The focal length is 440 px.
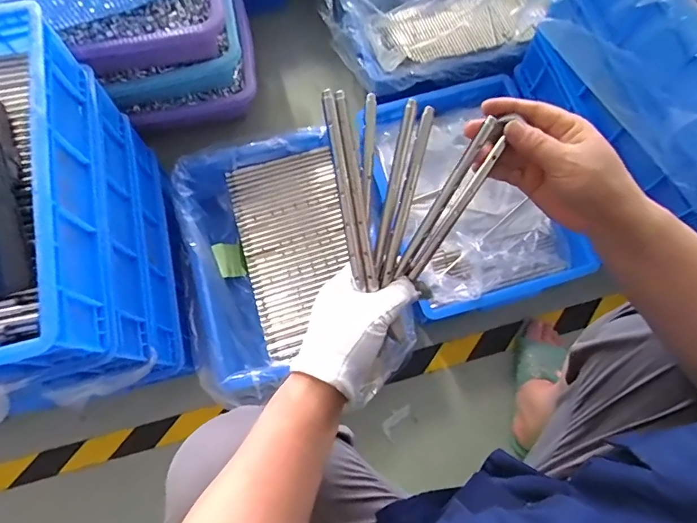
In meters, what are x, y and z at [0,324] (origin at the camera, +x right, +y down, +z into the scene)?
(-0.340, 0.062, 0.432)

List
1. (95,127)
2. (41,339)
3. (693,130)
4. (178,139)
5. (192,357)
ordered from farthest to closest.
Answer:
1. (178,139)
2. (192,357)
3. (95,127)
4. (693,130)
5. (41,339)

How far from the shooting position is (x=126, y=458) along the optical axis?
2.491 feet

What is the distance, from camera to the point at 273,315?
0.74 metres

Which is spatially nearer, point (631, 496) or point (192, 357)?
point (631, 496)

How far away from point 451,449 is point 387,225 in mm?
537

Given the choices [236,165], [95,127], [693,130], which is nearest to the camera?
[693,130]

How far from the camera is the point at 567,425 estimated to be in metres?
0.47

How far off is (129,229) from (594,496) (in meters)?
0.61

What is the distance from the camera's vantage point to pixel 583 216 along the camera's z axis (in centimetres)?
32.9

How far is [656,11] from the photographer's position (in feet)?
1.63

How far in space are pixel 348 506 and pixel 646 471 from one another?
0.23 meters

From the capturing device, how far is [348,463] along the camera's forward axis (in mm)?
416

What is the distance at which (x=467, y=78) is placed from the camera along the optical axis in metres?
0.85

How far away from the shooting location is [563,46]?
0.58 meters

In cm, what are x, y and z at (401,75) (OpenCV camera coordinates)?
(9.9, -34.9, 83.1)

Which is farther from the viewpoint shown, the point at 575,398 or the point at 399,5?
the point at 399,5

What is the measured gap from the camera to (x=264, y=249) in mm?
781

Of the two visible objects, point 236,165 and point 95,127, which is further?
point 236,165

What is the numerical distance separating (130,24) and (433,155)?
1.792 ft

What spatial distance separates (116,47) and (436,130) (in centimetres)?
55.9

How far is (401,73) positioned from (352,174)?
1.943ft

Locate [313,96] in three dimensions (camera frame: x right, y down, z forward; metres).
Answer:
(-0.073, -0.348, 0.934)
